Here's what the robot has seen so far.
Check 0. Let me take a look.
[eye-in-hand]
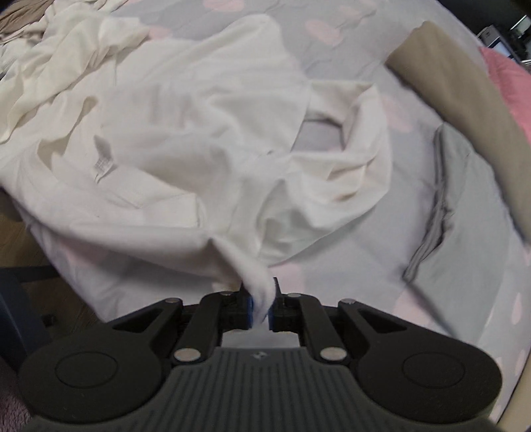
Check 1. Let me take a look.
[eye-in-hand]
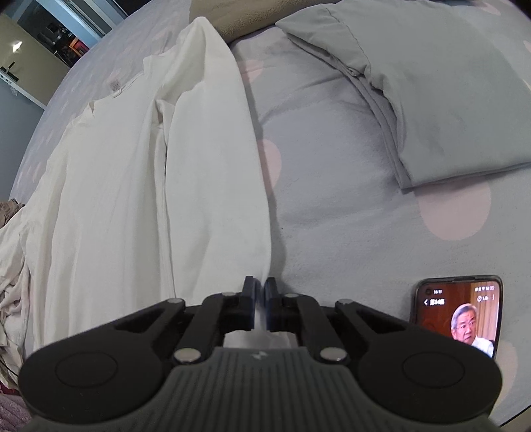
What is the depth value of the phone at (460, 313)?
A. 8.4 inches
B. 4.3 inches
B
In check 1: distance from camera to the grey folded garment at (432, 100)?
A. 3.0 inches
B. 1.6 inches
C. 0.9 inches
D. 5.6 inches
D
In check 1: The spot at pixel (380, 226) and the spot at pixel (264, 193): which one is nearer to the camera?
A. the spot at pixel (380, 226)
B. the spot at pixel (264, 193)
A
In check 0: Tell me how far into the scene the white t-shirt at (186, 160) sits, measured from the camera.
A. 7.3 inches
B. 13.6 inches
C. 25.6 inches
A
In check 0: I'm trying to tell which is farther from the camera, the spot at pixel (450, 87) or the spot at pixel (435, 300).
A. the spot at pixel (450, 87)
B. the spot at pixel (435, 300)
A
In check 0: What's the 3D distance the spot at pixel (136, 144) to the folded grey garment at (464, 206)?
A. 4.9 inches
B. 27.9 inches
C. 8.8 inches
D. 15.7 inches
D
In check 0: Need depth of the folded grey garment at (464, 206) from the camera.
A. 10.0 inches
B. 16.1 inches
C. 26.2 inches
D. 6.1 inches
A
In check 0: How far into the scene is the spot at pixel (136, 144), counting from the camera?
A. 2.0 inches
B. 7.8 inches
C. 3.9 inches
B
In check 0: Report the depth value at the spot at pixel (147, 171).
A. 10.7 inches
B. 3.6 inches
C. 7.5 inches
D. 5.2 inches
C
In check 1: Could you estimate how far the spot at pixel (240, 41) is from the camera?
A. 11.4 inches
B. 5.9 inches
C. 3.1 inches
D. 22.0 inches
A
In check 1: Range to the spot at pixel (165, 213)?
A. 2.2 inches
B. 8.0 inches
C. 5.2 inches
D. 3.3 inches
B
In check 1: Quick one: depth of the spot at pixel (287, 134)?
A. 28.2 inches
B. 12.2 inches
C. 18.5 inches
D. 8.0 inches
D
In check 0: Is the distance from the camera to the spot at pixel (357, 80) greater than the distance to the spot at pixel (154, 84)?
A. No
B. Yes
B
